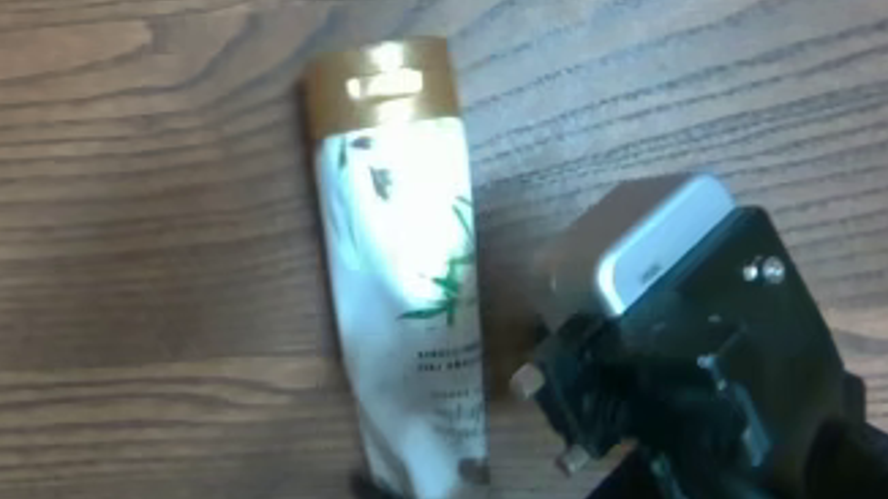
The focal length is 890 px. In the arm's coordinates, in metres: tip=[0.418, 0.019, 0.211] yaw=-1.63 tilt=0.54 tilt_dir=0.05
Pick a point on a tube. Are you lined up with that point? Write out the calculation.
Tube: at (379, 91)
Where the gripper would land: (353, 311)
Offset right in the picture ≈ 0.008 m
Offset up in the picture ≈ 0.068 m
Picture right, in the arm's axes = (cos(yaw), sin(yaw)) = (cos(-1.63), sin(-1.63)) = (-0.059, -0.998)
Picture up, in the arm's axes = (-sin(yaw), cos(yaw)) = (0.998, -0.059)
Move = offset right × picture right + offset up × picture up = 0.008 × (-0.059, -0.998) + 0.068 × (0.998, -0.059) = (0.067, -0.012) m
Target = tip + move = (0.418, 0.019) + (0.067, -0.012) = (0.485, 0.007) m
Distance to move = √(0.067² + (-0.012)²) = 0.068 m
Lined up (within 0.02 m)? 0.068 ≥ 0.02, so no
